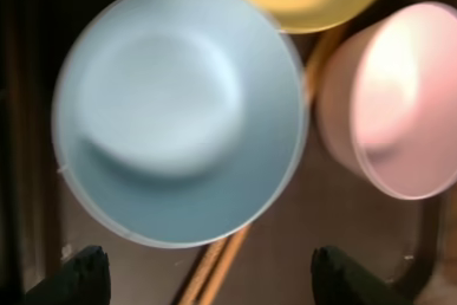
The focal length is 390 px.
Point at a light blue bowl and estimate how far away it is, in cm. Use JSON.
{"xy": [180, 111], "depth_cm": 21.8}
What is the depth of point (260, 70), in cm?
20.8
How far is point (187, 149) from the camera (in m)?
0.22
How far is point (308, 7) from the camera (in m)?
0.24
